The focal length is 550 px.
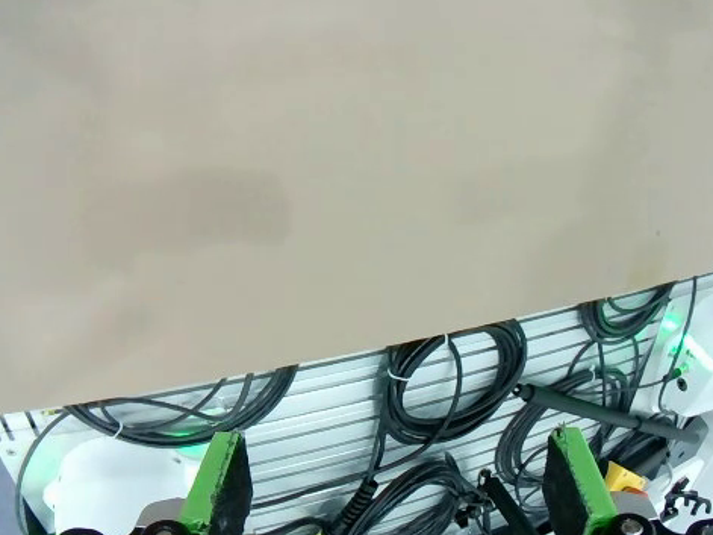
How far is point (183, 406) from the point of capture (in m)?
0.48

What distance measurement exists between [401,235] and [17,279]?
0.706 feet

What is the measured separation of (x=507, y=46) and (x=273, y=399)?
373 mm

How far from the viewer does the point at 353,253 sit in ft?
1.02

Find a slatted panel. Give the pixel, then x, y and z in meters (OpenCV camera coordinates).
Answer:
[442, 393], at (0.097, 0.142, 0.602)

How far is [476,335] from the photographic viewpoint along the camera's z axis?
1.903 ft

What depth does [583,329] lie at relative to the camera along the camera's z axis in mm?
647

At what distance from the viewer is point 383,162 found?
0.951 ft

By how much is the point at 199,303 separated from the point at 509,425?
1.713ft

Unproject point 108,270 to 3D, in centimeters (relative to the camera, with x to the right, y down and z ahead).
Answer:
(-12.9, 0.1, 26.4)

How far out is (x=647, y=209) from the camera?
14.90 inches

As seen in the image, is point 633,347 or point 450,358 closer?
point 450,358

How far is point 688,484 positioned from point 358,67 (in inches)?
43.06

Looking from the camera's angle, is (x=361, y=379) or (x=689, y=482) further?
(x=689, y=482)

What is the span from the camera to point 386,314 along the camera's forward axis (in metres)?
0.34

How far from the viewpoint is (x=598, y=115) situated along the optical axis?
12.66 inches

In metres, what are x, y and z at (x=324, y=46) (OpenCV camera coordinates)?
(-0.016, -0.107, 0.250)

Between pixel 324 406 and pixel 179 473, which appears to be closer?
pixel 179 473
